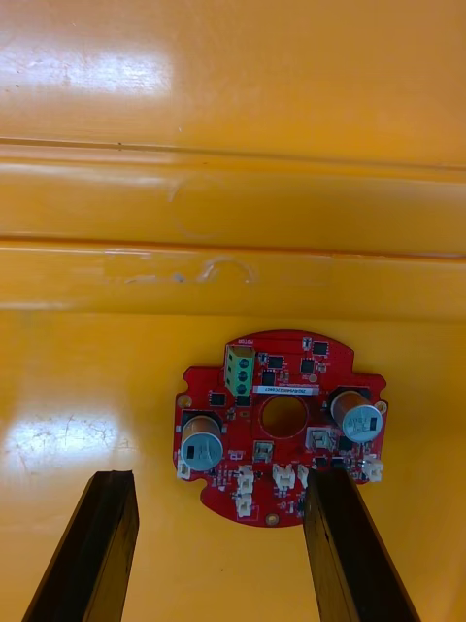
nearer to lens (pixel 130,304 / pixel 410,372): pixel 130,304
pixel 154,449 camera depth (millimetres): 172
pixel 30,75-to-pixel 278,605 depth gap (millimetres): 91
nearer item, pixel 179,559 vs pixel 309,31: pixel 309,31
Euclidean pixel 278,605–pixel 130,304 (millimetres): 221
